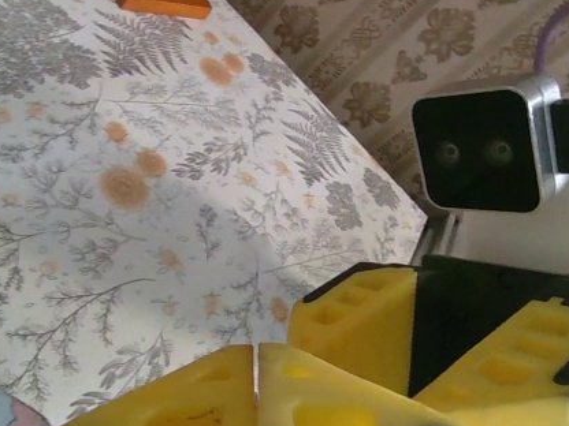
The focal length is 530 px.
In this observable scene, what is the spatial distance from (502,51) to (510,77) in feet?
1.669

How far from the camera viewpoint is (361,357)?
16.3 cm

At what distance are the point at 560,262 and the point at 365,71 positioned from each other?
0.562 metres

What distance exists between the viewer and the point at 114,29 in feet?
1.648

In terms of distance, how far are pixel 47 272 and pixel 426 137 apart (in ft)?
0.855

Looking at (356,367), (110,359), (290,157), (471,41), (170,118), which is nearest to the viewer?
(356,367)

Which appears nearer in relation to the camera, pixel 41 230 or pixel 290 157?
pixel 41 230

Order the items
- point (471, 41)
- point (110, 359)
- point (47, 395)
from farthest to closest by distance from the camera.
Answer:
point (471, 41) → point (110, 359) → point (47, 395)

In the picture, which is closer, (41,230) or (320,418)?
(320,418)

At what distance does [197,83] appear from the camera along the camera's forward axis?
0.544m

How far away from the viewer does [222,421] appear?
7.0 centimetres

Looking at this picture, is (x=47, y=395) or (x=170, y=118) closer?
(x=47, y=395)

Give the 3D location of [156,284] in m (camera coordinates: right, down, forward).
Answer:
(-0.094, 0.052, 0.388)

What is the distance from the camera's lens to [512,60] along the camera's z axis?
63.0 centimetres

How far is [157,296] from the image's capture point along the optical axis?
1.260ft

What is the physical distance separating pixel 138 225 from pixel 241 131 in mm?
185

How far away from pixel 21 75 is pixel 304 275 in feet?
0.973

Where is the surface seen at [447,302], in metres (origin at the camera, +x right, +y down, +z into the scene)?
(0.056, 0.031, 0.191)

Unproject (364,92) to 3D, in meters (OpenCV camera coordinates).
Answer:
(0.107, -0.164, 0.719)

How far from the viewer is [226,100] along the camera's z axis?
0.560 meters

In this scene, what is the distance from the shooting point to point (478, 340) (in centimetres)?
18.2

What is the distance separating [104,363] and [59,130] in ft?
0.602

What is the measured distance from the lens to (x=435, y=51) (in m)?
0.658
